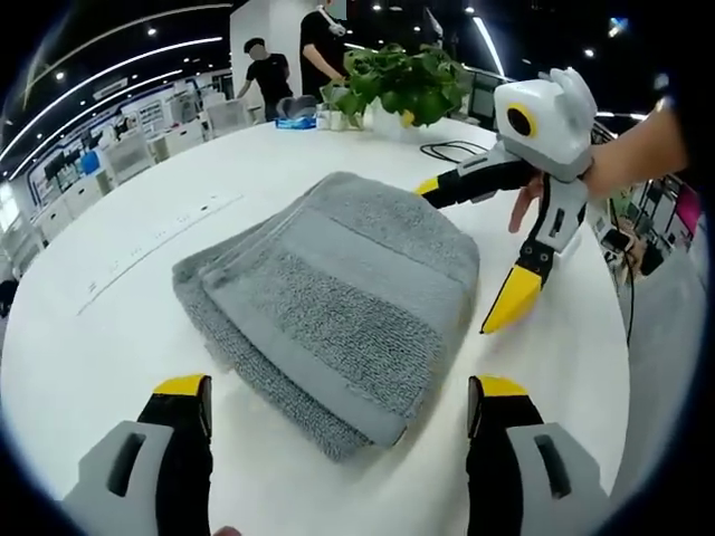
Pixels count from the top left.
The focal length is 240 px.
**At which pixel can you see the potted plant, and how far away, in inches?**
(x=409, y=78), 16 in

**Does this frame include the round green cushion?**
no

